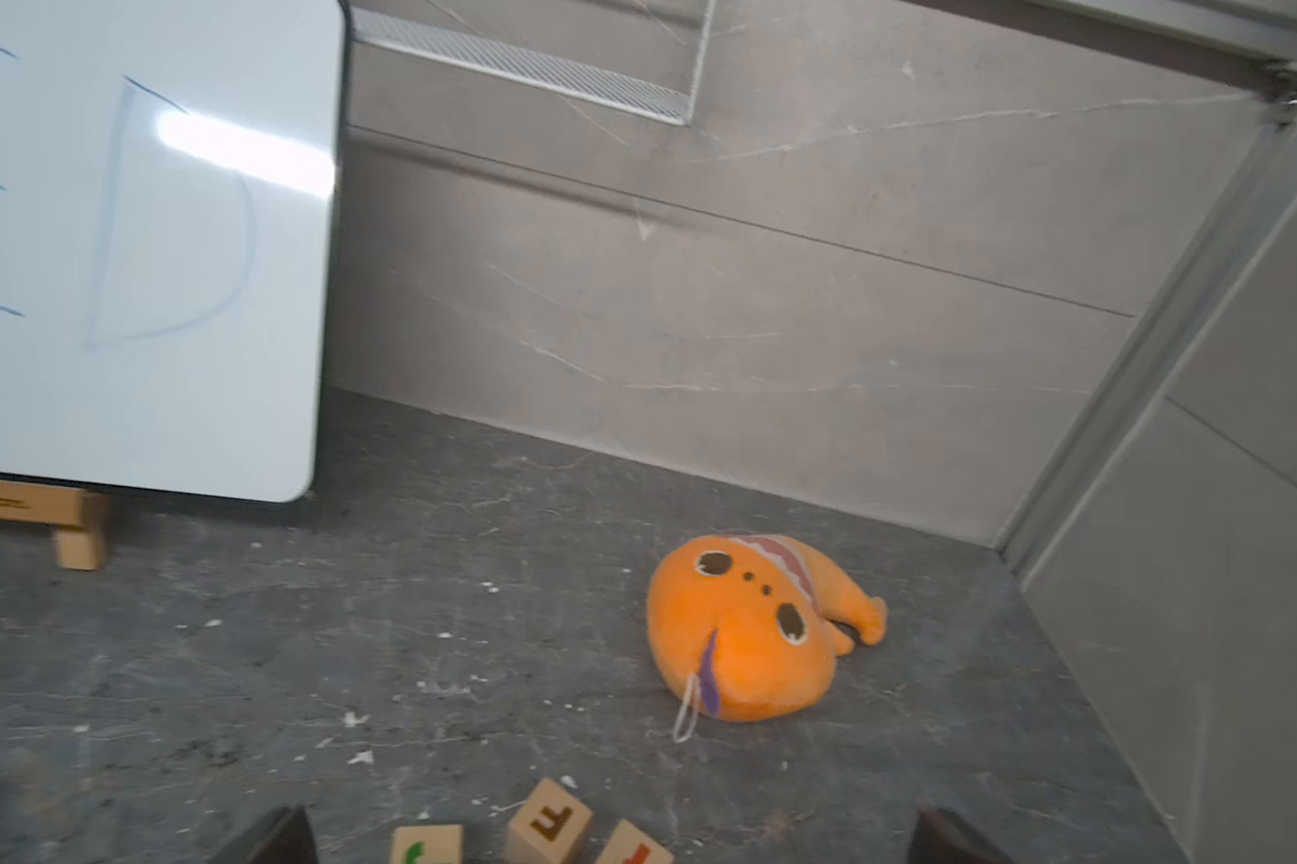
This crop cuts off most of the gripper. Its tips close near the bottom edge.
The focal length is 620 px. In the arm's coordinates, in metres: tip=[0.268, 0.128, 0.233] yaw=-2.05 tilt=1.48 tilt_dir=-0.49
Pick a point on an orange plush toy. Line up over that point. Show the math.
Orange plush toy: pixel (746, 600)
Spot straight below the gripper: below the picture
Gap right in the picture ≈ 0.094 m
Gap up in the picture ≈ 0.219 m
Picture right, in the arm's axes = (cos(yaw), sin(yaw)) = (cos(-2.05), sin(-2.05)) = (-0.461, -0.887)
Picture up, in the arm's axes = (-sin(yaw), cos(yaw)) = (0.887, -0.461)
Move = gap right * picture right + gap up * picture up = 0.094 * (-0.461, -0.887) + 0.219 * (0.887, -0.461) = (0.151, -0.184) m
Goal = tip + move = (0.268, 0.128) + (0.151, -0.184) = (0.419, -0.056) m
Distance to move = sqrt(0.151^2 + (-0.184)^2) = 0.238 m
Lined up already (within 0.02 m)? 0.238 >= 0.02, so no
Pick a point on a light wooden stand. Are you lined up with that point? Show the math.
Light wooden stand: pixel (44, 501)
Spot straight below the gripper: below the picture
Gap right in the picture ≈ -0.309 m
Gap up in the picture ≈ 0.235 m
Picture right, in the arm's axes = (cos(yaw), sin(yaw)) = (cos(-2.05), sin(-2.05)) = (-0.461, -0.887)
Picture up, in the arm's axes = (-sin(yaw), cos(yaw)) = (0.887, -0.461)
Move = gap right * picture right + gap up * picture up = -0.309 * (-0.461, -0.887) + 0.235 * (0.887, -0.461) = (0.351, 0.166) m
Goal = tip + move = (0.268, 0.128) + (0.351, 0.166) = (0.619, 0.294) m
Distance to move = sqrt(0.351^2 + 0.166^2) = 0.388 m
Lined up (within 0.02 m)? 0.388 >= 0.02, so no
